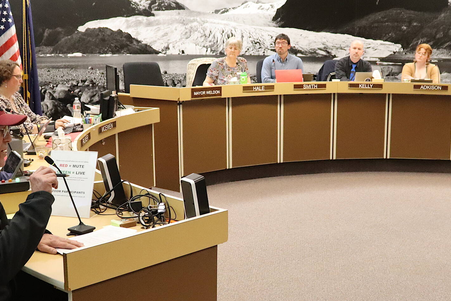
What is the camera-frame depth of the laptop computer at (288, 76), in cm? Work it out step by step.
Edge pixels: (275, 76), (302, 75)
Actual size across the line of sight: about 31.2 cm
Apparent size = sqrt((302 - 275)^2 + (76 - 75)^2) = 27 px
Focal length: about 580 px
Distance from the camera = focal length * actual size / apparent size = 580 * 31.2 / 27 = 670.2 cm
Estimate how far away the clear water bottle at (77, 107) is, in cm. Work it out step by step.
Edge pixels: (76, 97), (77, 118)
Actual size across the line of sight: about 17.4 cm
Apparent size = sqrt((77 - 76)^2 + (118 - 97)^2) = 21 px
Distance from the camera = focal length * actual size / apparent size = 580 * 17.4 / 21 = 480.6 cm
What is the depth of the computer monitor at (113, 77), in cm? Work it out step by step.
Edge pixels: (114, 66), (116, 93)
Actual size across the line of sight: about 24.6 cm
Apparent size = sqrt((116 - 114)^2 + (93 - 66)^2) = 27 px
Distance from the camera = focal length * actual size / apparent size = 580 * 24.6 / 27 = 528.4 cm
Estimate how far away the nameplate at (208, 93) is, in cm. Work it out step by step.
Edge pixels: (190, 93), (221, 91)
Actual size across the line of sight: about 32.3 cm
Apparent size = sqrt((221 - 190)^2 + (93 - 91)^2) = 31 px
Distance from the camera = focal length * actual size / apparent size = 580 * 32.3 / 31 = 604.3 cm
